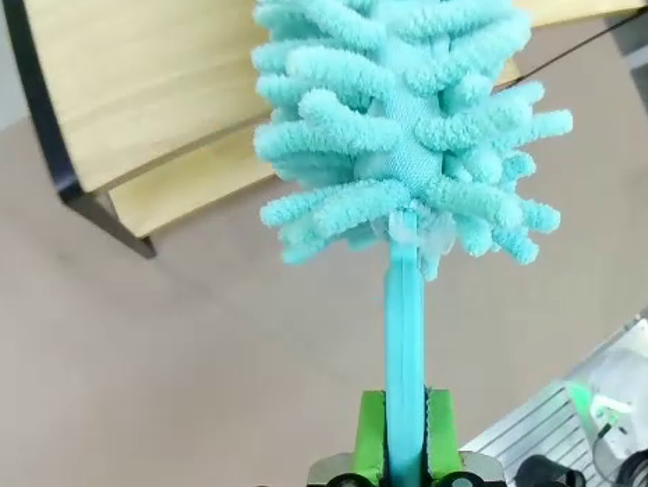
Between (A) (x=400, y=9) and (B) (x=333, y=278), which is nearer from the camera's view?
(A) (x=400, y=9)

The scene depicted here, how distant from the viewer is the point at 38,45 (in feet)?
0.640

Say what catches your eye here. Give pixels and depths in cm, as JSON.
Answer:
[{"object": "shelf", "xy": [137, 66], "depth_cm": 20.8}, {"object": "duster", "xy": [400, 95], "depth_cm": 11.1}]

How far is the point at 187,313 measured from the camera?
0.533 meters

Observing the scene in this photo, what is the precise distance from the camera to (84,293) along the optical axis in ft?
1.663

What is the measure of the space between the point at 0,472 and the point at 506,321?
0.661 m

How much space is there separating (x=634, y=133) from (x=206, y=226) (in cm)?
67.8

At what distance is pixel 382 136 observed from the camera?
108 mm

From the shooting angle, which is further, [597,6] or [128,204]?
[128,204]

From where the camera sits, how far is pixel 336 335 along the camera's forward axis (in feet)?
1.866

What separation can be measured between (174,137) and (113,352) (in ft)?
1.240

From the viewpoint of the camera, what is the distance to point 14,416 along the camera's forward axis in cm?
47.5

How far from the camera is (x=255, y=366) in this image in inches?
21.45

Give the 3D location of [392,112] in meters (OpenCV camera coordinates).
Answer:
(0.015, -0.030, 0.111)

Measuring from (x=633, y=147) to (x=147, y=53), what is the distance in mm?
769

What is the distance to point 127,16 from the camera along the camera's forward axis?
0.207 m

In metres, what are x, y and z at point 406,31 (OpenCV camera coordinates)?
(0.018, -0.049, 0.110)

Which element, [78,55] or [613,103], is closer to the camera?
[78,55]
